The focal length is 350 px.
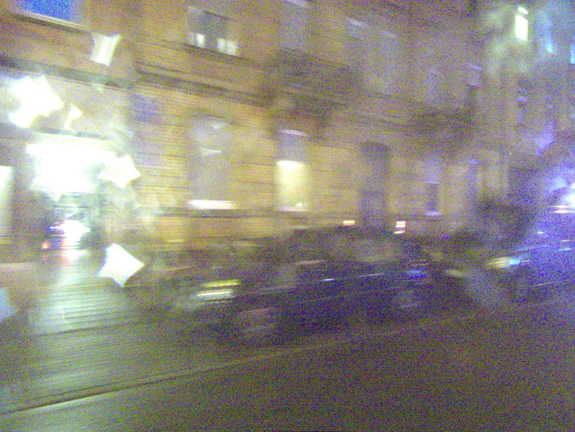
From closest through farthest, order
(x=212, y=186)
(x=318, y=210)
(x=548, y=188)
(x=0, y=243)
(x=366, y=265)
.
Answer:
(x=366, y=265) → (x=0, y=243) → (x=212, y=186) → (x=318, y=210) → (x=548, y=188)

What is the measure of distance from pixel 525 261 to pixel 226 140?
7.16m

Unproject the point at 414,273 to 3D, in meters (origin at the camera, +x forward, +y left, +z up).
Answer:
(5.40, -1.99, -0.85)

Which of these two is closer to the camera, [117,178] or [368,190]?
[117,178]

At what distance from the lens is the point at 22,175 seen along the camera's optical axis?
7.27m

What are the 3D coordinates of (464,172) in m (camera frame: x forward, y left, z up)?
(13.23, -6.83, 1.59)

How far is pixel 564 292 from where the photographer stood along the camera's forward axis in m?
7.32

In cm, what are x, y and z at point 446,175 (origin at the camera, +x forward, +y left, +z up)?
(1253, -578, 143)

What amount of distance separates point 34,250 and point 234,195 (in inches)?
165

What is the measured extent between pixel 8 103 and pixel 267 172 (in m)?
5.27

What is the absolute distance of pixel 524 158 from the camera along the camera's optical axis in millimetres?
14733

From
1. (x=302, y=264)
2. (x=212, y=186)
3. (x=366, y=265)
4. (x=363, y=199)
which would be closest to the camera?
(x=302, y=264)

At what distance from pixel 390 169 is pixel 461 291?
207 inches

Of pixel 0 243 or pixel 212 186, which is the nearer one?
pixel 0 243

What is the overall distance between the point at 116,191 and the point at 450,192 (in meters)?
10.7

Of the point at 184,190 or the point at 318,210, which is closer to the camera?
the point at 184,190

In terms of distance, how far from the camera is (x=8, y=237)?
23.7 ft

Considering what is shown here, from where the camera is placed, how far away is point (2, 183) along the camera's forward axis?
719 centimetres

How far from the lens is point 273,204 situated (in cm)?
936

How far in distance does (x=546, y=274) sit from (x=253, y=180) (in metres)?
6.89

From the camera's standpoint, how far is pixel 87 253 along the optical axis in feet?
45.1

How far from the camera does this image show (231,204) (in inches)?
358

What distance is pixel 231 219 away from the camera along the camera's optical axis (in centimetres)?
889
